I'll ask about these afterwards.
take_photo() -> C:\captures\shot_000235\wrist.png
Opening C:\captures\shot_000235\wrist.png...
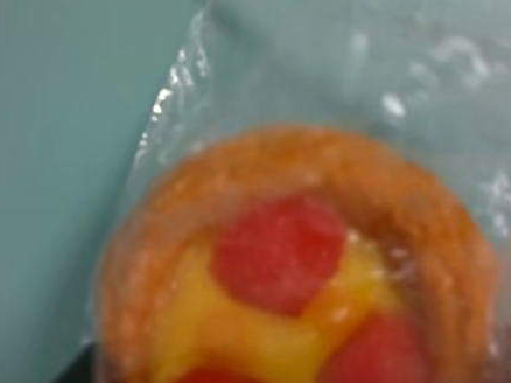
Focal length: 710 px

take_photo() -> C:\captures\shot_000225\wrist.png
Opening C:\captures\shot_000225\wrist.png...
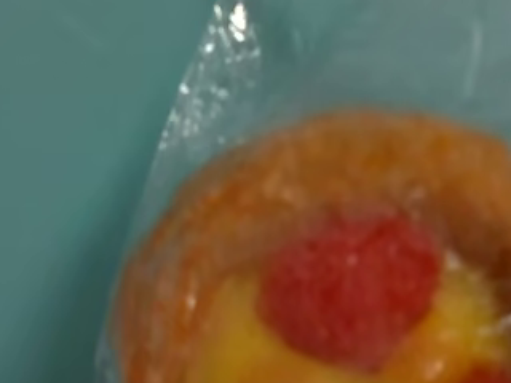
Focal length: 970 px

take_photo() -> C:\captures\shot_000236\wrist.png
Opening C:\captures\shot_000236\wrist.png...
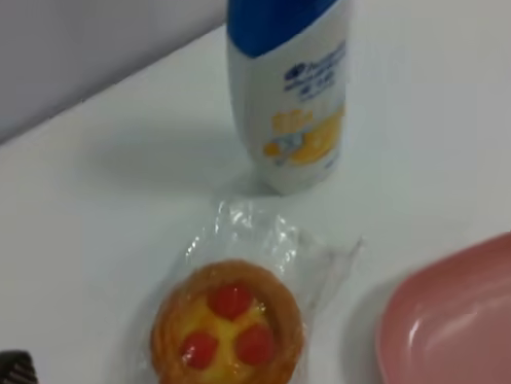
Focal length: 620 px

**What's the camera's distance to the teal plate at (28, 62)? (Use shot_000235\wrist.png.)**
Depth: 13.5 cm.

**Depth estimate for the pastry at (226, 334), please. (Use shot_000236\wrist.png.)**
28.4 cm or so.

